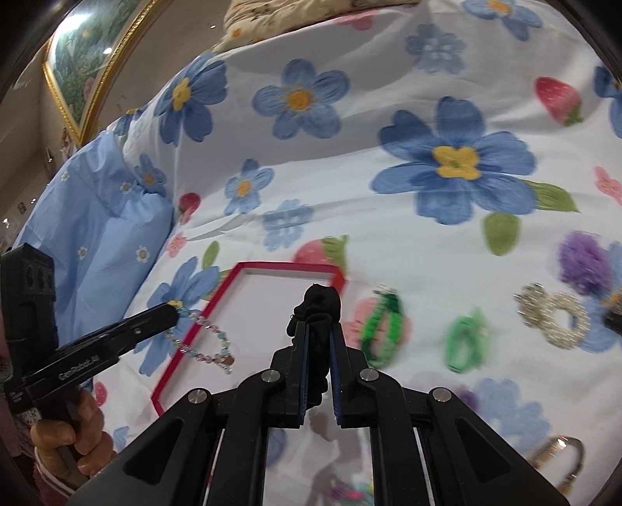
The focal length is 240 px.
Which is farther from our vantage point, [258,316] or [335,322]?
[258,316]

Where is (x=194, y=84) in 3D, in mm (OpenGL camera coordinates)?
(-266, 399, -358)

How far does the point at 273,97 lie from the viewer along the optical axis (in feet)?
1.192

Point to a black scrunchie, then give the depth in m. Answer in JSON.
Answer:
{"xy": [319, 300], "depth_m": 0.126}

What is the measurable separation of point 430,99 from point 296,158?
28.0 cm

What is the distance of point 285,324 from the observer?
291 millimetres

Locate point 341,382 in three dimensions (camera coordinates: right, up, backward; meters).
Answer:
(0.009, -0.039, -0.075)

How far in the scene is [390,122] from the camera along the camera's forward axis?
0.346 meters

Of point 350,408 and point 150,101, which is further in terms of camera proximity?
point 150,101

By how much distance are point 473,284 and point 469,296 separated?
0.047 feet

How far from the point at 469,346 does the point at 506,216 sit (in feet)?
0.569

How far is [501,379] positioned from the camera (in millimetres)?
135

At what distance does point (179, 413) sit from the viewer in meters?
0.054

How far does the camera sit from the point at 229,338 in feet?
1.053

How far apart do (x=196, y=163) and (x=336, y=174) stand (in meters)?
0.368

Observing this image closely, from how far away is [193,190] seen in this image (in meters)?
0.583

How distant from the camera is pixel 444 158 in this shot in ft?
1.038

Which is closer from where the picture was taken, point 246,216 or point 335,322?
point 335,322

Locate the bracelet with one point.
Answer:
[202,343]
